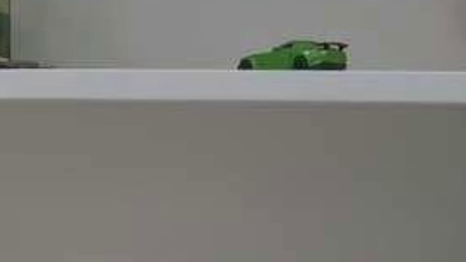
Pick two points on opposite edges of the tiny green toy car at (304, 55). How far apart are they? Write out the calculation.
True span ≈ 6.9 cm
Opposite edges: (250, 55), (346, 55)
Span in the image = 346 − 250 = 96 px
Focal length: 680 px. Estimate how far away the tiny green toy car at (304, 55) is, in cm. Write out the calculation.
Distance from the camera = focal length × true span ÷ span in the image = 680 × 6.9 ÷ 96 = 48.9 cm
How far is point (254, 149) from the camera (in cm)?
64.8
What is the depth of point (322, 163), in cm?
64.5
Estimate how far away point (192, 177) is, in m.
0.66
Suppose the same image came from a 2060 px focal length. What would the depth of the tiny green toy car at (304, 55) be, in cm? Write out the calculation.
Distance from the camera = focal length × true span ÷ span in the image = 2060 × 6.9 ÷ 96 = 148.1 cm
